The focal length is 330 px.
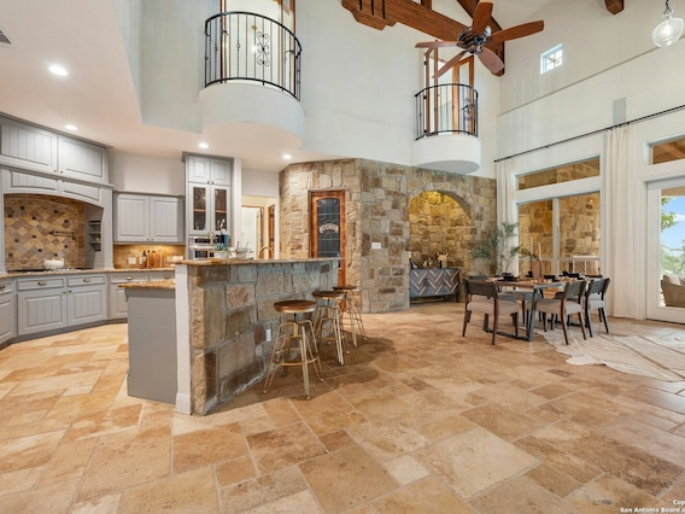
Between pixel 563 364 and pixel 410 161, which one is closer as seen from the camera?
pixel 563 364

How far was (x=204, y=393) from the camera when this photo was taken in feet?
7.35

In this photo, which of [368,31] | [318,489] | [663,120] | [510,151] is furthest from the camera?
[510,151]

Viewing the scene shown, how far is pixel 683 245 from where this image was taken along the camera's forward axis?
511 centimetres

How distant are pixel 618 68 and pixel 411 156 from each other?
3657 mm

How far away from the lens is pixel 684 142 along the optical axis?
5.05 metres

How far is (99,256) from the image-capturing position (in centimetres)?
522

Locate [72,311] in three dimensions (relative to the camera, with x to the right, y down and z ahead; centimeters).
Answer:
(-382, 78, 460)

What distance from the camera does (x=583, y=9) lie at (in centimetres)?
621

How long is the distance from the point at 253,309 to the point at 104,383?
1.43 m

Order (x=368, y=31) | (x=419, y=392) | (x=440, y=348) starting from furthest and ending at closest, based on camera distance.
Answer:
(x=368, y=31) > (x=440, y=348) > (x=419, y=392)

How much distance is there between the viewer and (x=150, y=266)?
18.7ft

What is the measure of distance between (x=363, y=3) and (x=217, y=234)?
4.79 meters

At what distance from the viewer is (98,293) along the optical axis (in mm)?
4912

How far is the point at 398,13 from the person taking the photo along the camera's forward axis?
5812 millimetres

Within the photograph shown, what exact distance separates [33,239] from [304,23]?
214 inches

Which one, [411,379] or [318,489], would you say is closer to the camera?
[318,489]

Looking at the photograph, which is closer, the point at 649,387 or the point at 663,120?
the point at 649,387

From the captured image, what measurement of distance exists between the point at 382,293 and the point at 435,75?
379 cm

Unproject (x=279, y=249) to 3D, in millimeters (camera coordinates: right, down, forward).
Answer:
(-1340, -166, 6914)

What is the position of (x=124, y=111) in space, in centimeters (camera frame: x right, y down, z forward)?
(-275, -184, 411)

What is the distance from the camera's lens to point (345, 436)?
199 centimetres

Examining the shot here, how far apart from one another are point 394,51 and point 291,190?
3359 millimetres
